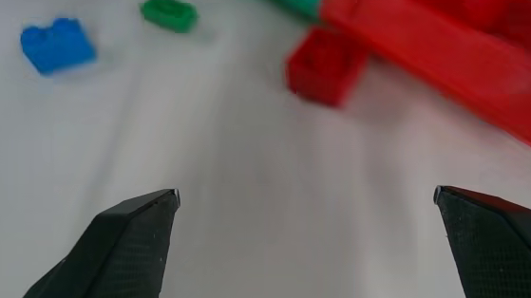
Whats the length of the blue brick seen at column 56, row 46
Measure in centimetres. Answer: 3.3
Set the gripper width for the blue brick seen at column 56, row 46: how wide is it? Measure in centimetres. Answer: 2.3
